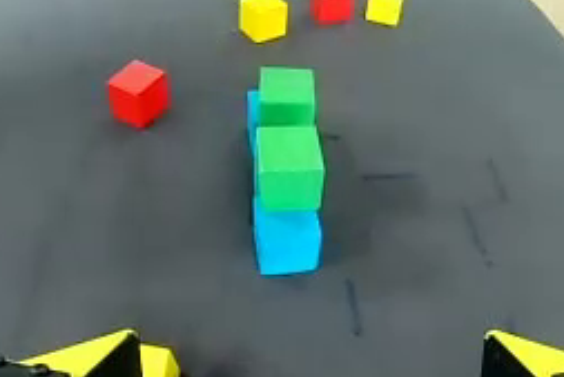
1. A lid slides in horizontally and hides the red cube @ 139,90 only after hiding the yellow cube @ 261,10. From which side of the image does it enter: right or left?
right
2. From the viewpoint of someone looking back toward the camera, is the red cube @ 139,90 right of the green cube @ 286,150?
yes
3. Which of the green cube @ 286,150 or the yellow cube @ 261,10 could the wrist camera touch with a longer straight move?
the yellow cube
